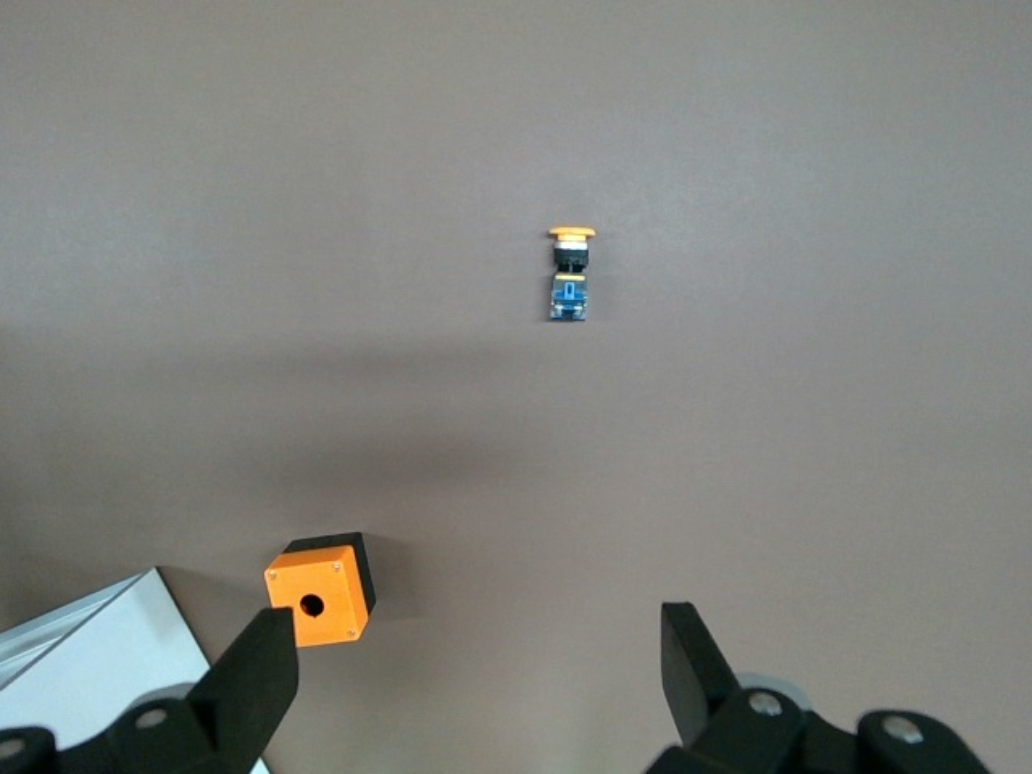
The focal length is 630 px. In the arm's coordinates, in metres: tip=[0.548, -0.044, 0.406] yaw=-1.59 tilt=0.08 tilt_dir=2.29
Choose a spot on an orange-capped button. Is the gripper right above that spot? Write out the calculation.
Orange-capped button: pixel (568, 273)
Where the gripper would land: (528, 380)
Error right in the image ~ 0.035 m
Error up in the image ~ 0.095 m
Image right, in the arm's axes = (cos(yaw), sin(yaw)) = (cos(-1.59), sin(-1.59)) = (-0.019, -1.000)
Image up, in the arm's axes = (-sin(yaw), cos(yaw)) = (1.000, -0.019)
Move = error right * image right + error up * image up = 0.035 * (-0.019, -1.000) + 0.095 * (1.000, -0.019) = (0.094, -0.037) m
New position = tip + move = (0.548, -0.044) + (0.094, -0.037) = (0.642, -0.081) m
Length of the move = sqrt(0.094**2 + (-0.037)**2) = 0.101 m
Lined up (within 0.02 m)? 0.101 >= 0.02, so no
